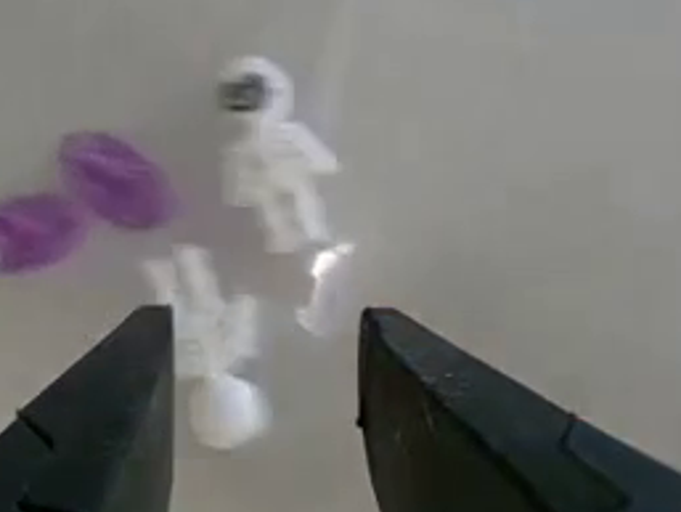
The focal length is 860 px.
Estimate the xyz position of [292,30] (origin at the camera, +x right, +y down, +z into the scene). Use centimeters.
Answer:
(-0.9, -4.2, 16.0)

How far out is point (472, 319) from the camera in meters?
0.154

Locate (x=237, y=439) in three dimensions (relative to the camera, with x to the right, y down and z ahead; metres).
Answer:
(-0.019, 0.032, 0.155)

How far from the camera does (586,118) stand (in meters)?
0.155

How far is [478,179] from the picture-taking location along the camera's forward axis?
0.511 feet

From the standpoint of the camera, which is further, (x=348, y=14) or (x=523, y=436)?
(x=348, y=14)

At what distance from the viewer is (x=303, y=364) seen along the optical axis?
0.155 metres

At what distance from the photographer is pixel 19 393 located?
0.520 feet

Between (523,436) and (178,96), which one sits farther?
(178,96)

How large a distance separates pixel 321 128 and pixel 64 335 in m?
0.062

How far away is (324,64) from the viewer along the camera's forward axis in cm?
15.9

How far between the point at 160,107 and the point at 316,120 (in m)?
0.030

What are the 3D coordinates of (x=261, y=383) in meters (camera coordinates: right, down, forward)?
(-0.015, 0.023, 0.155)

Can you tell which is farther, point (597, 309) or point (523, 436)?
point (597, 309)

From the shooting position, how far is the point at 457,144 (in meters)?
0.156

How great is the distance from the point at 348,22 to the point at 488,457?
0.103m

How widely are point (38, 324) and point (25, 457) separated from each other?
9.9 centimetres

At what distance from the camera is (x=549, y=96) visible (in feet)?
0.511

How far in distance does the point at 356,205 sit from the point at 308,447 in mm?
43

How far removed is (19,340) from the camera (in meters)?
0.159
